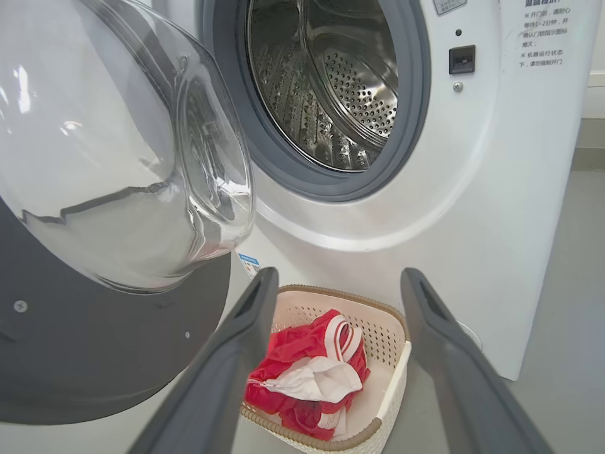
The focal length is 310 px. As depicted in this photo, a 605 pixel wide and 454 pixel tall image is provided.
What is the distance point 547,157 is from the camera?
9.27 inches

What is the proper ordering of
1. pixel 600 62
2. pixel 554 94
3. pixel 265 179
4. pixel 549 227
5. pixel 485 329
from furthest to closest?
pixel 600 62, pixel 265 179, pixel 485 329, pixel 549 227, pixel 554 94

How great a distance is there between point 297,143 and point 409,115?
26.6 cm

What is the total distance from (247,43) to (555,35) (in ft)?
1.289

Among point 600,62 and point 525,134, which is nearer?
point 525,134

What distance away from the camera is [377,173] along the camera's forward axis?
1.201ft

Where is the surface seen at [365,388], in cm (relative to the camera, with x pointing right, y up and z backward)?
(9.9, -25.3, -47.2)

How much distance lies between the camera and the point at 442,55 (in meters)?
0.259

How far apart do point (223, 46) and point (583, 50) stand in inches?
15.85

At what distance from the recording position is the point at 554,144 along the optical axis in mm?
227

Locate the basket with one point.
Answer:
[396, 337]

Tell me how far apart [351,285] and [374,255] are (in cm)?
9.6

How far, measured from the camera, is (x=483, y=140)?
0.267 meters

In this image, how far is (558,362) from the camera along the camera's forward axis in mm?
418

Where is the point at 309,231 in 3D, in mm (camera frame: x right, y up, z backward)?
(12, -8, -511)

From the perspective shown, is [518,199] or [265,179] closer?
[518,199]

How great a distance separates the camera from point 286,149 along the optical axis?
516mm

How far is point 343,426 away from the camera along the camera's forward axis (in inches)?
16.60
